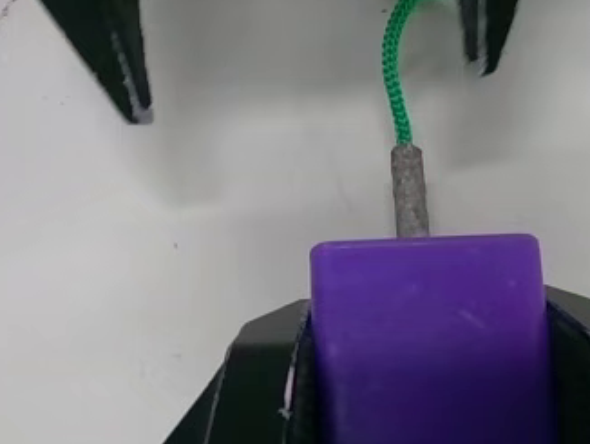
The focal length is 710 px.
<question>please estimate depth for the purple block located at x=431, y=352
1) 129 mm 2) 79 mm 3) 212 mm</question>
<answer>2) 79 mm</answer>
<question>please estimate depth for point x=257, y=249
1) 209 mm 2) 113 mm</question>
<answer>2) 113 mm</answer>
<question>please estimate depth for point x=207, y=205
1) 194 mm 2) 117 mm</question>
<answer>2) 117 mm</answer>
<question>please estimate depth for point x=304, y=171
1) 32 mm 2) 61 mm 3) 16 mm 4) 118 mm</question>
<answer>4) 118 mm</answer>
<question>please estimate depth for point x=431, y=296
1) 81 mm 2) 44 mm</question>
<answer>1) 81 mm</answer>
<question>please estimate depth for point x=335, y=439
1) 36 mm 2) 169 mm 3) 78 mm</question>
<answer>3) 78 mm</answer>
